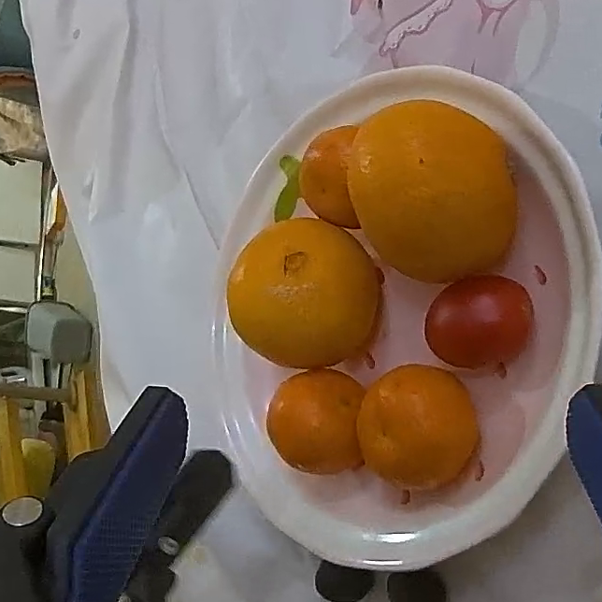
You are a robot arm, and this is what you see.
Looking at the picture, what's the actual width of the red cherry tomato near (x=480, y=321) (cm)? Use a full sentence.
Measured across, the red cherry tomato near (x=480, y=321) comes to 3.6 cm.
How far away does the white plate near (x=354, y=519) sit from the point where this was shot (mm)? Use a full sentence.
The white plate near (x=354, y=519) is at a depth of 209 mm.
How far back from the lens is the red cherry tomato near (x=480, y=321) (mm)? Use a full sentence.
The z-distance from the camera to the red cherry tomato near (x=480, y=321) is 184 mm.
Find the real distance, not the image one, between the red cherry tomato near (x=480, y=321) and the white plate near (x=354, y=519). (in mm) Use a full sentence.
Measured point to point, the red cherry tomato near (x=480, y=321) and the white plate near (x=354, y=519) are 97 mm apart.
